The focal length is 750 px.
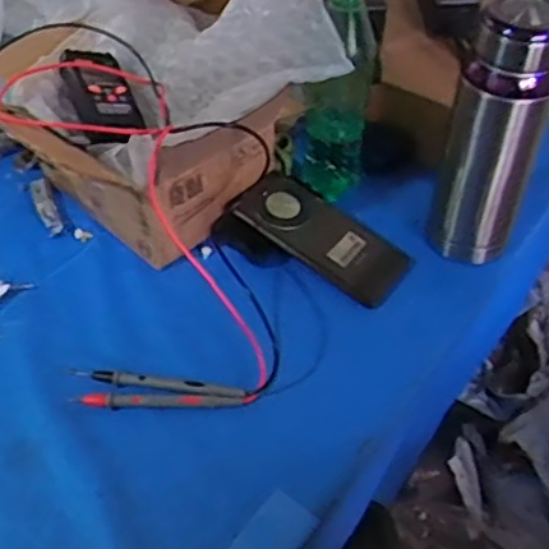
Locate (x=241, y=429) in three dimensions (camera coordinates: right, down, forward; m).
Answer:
(-0.025, 0.121, 0.581)

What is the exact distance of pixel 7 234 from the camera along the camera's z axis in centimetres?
73.7

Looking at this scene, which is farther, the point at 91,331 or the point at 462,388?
the point at 462,388

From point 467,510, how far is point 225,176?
0.687m

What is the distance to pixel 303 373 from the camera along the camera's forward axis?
1.994ft

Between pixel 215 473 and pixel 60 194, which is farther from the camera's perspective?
pixel 60 194

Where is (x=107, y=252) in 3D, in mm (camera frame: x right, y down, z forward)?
(-158, -21, 706)

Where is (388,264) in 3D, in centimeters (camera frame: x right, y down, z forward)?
(10.7, -0.9, 70.5)

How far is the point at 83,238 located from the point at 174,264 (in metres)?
0.103

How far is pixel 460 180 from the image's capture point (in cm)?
64.9

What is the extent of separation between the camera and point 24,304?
66.8 centimetres

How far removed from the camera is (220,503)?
0.550m

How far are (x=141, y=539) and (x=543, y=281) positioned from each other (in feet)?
2.477

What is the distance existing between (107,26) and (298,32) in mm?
243

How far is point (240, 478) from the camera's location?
560mm

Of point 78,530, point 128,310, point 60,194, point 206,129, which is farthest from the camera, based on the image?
point 60,194

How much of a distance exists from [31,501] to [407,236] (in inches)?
16.48

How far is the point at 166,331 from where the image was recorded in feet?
2.050

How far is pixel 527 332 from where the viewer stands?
3.445ft

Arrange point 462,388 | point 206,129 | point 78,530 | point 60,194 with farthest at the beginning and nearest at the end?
point 462,388 > point 60,194 > point 206,129 > point 78,530

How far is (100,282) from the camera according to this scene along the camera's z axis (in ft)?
2.240

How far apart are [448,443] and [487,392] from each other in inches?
4.37

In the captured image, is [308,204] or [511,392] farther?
[511,392]
